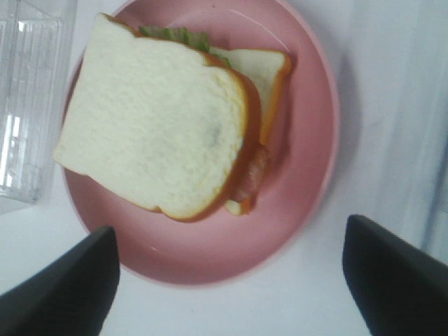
Query: Looking at this photo, what's the depth of the sandwich located at (170, 115) in meters? Tell me briefly.
Result: Looks like 0.211 meters.
Query: Let's figure out how wide the sandwich located at (170, 115) is. I need it in meters. Answer in a sentence.
Result: I'd put it at 0.135 meters.
